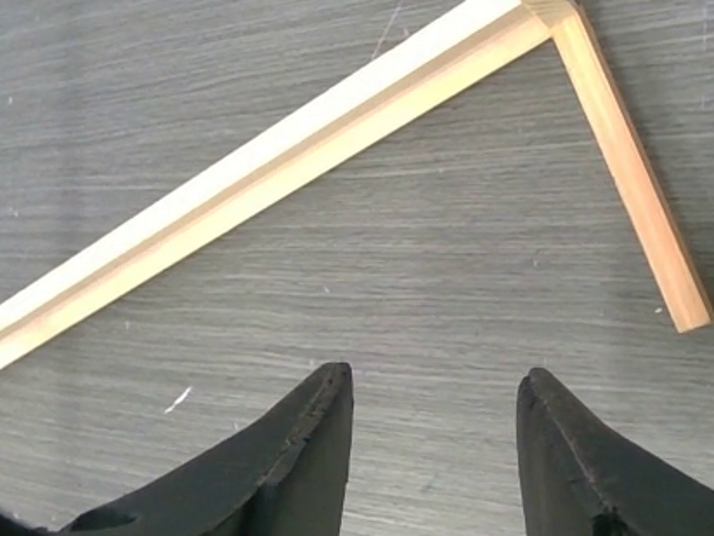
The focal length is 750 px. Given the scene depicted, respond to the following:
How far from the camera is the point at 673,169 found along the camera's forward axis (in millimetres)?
276

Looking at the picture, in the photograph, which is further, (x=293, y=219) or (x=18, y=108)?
(x=18, y=108)

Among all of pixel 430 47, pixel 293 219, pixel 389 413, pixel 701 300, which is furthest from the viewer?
pixel 293 219

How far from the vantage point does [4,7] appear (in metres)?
0.510

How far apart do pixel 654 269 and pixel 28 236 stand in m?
0.382

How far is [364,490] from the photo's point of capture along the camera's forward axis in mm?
346

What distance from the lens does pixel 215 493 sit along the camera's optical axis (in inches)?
3.32

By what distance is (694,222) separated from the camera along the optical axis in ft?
0.888

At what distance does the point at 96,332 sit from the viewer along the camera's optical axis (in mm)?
450

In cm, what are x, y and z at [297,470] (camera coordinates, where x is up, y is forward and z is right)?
(-2.5, 9.3, -0.7)

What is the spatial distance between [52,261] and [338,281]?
20.9 cm

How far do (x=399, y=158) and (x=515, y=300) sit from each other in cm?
8.6

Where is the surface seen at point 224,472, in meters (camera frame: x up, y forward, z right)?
(-0.025, 0.092, -0.016)

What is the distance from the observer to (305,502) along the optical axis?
0.099m

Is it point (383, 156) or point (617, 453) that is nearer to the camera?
point (617, 453)

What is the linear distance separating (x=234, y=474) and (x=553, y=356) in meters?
0.229

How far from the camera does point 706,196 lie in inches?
10.59

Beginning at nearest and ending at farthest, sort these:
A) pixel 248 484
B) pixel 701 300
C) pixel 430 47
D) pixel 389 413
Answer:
pixel 248 484 < pixel 701 300 < pixel 430 47 < pixel 389 413

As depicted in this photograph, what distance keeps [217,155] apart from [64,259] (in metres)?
0.131

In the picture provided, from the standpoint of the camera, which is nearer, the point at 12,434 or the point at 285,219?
the point at 285,219

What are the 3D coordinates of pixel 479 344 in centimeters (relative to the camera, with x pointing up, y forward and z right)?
(-3.3, 31.8, 5.3)

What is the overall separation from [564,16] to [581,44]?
0.49 inches

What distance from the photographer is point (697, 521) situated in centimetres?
6.9
